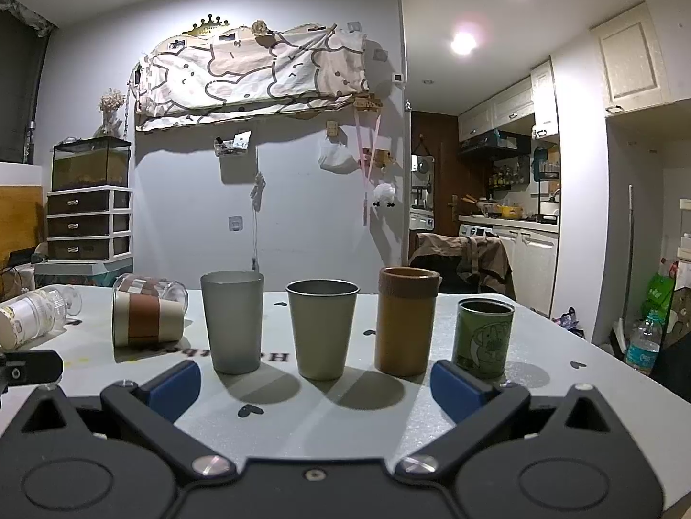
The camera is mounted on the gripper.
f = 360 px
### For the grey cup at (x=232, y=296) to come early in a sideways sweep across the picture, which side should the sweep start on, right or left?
left

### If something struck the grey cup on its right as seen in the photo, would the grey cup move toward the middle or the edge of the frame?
the edge

